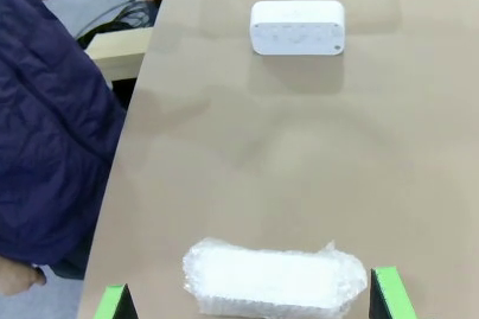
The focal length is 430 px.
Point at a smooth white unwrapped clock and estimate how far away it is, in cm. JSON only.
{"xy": [299, 27], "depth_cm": 57.9}
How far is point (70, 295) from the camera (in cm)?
150.7
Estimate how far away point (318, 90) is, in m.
0.59
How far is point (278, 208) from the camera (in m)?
0.51
